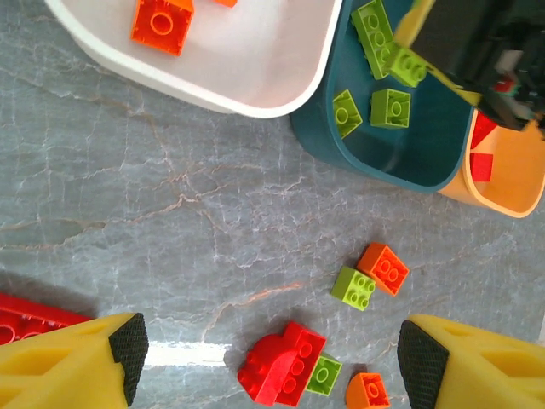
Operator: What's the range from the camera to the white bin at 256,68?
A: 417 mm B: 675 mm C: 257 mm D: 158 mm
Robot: C
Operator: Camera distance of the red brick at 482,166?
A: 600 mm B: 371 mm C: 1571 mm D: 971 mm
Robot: B
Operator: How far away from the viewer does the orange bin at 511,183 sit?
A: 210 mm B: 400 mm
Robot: B
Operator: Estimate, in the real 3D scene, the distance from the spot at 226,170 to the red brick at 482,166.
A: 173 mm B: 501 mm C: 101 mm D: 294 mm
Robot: D
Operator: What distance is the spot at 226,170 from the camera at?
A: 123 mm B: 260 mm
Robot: B
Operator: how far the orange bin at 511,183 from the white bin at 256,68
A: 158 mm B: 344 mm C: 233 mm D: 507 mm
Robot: B
